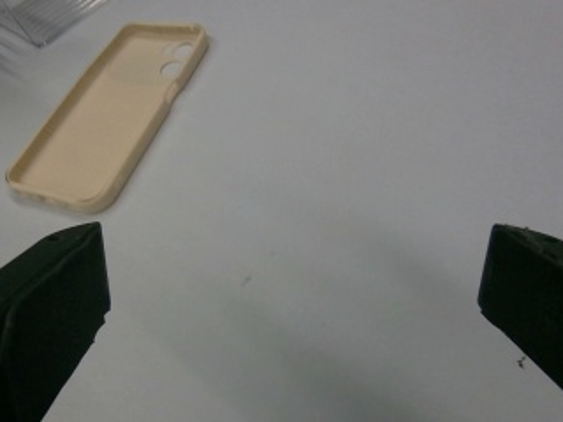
**Question:** How much distance separates the camera from the tray at x=44, y=18, in centimetres?
**Answer:** 34.8 cm

**Question:** How much farther off is the case at x=109, y=113 than the spot at pixel x=76, y=247, in centimetres?
**Answer:** 19.2 cm

**Question:** Estimate the camera's range to the spot at pixel x=358, y=403. Report lengths in centimetres.
**Answer:** 15.3 cm

**Question:** Range to the spot at pixel x=109, y=329, in centimetres?
**Answer:** 18.2 cm

**Question:** Check the photo: how much farther is the spot at pixel x=400, y=262 than the spot at pixel x=541, y=313, in centimetres?
**Answer:** 10.5 cm

**Question:** Is the spot at pixel x=236, y=391 further away from the camera than the spot at pixel x=236, y=225?
**Answer:** Nope

